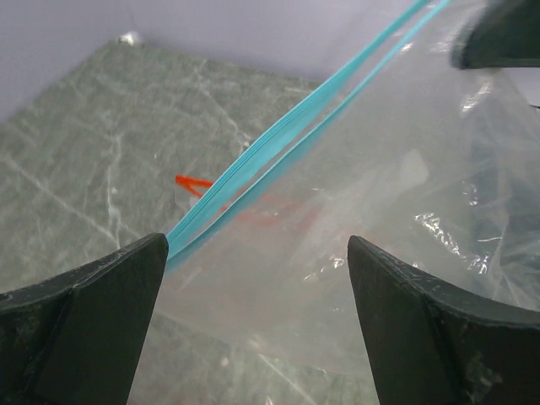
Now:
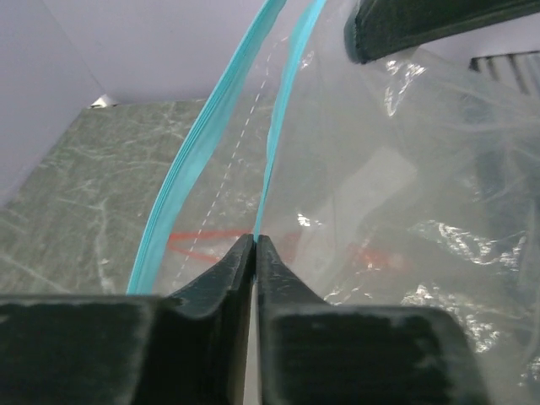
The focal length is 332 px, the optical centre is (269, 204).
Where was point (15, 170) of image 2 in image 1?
[33, 80]
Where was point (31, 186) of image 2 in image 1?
[46, 100]
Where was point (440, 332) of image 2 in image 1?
on the gripper
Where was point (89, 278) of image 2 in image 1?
[97, 202]
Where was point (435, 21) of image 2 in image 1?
[522, 54]
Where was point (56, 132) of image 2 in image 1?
[81, 55]
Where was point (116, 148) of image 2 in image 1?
[141, 88]
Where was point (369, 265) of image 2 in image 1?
hidden
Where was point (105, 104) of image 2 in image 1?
[132, 40]
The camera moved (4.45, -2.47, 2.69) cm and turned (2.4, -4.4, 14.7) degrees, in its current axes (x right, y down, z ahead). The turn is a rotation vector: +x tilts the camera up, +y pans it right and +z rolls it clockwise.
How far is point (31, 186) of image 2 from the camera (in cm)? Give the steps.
In image 1: (46, 100)
Lens distortion: small
Without the rotation = (46, 100) rotated by (-2.4, 4.4, -14.7) degrees = (67, 173)
Parallax in x = 67 − 31 = 36 px
Pixels from centre = 67 − 269 = -202 px
Depth = (focal length × move right − pixels from centre × move ahead) ÷ parallax = (332 × 4.45 − (-202) × 2.69) ÷ 36 = (1477.4 − (-543.38)) ÷ 36 = 2020.78 ÷ 36 = 56.1 cm
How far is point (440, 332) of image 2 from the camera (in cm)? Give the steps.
In image 1: it moves with the camera, so can't triangulate
Depth ≈ 3.5 cm
